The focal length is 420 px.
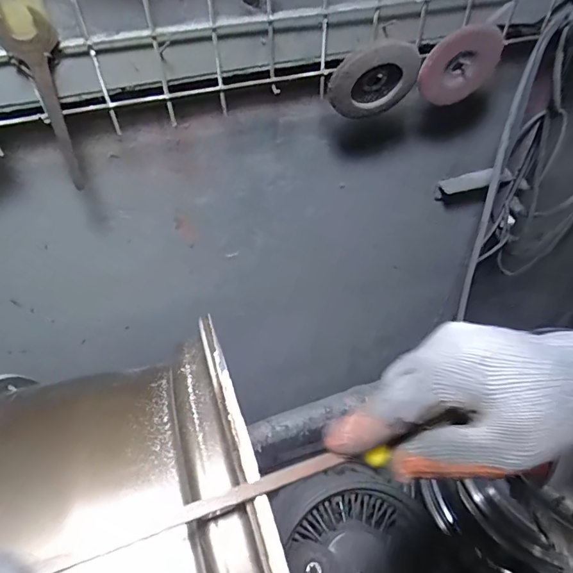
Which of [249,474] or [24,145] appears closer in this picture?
[249,474]

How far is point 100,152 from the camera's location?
18.96 inches

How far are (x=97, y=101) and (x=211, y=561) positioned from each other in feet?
1.30

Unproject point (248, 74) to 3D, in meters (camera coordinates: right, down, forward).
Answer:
(-0.039, -0.216, 0.428)

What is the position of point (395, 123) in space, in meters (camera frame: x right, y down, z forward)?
(0.145, -0.216, 0.556)

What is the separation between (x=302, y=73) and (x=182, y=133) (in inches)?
6.12

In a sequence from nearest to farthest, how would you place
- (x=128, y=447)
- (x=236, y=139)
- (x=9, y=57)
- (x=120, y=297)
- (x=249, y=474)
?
(x=249, y=474), (x=128, y=447), (x=9, y=57), (x=236, y=139), (x=120, y=297)

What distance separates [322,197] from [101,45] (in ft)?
1.12

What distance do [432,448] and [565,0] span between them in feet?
1.72

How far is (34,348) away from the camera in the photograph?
25.74 inches

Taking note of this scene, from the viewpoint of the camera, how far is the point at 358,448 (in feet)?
0.76

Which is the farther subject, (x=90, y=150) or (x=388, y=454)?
(x=90, y=150)

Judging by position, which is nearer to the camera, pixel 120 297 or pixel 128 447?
pixel 128 447

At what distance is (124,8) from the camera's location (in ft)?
1.18

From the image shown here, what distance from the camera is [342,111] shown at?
0.47m

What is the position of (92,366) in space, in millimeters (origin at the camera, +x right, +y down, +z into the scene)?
(-330, 137, 714)

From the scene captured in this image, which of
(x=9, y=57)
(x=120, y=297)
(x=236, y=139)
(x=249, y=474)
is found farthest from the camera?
(x=120, y=297)

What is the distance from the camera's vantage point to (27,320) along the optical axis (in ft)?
2.00

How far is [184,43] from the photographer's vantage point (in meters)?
0.39

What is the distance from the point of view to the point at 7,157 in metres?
0.46

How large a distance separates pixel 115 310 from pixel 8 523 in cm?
44.5

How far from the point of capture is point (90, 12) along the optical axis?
364 mm

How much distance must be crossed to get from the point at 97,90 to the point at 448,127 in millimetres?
458
